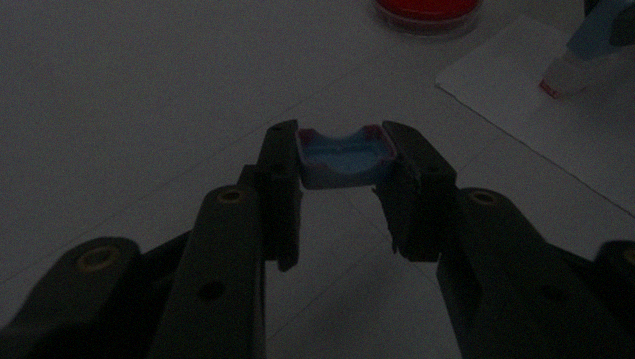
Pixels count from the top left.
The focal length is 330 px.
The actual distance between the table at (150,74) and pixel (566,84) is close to 25.0cm.
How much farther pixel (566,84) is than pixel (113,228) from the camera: 2.5cm.
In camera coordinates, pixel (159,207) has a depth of 15.7cm.
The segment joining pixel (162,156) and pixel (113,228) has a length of 4.4cm.
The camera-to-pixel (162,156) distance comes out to 17.4cm.
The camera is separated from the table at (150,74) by 21.3cm.
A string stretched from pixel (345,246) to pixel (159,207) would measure 9.1cm.
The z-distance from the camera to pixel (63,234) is 15.1cm.
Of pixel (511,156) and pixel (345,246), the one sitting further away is pixel (511,156).
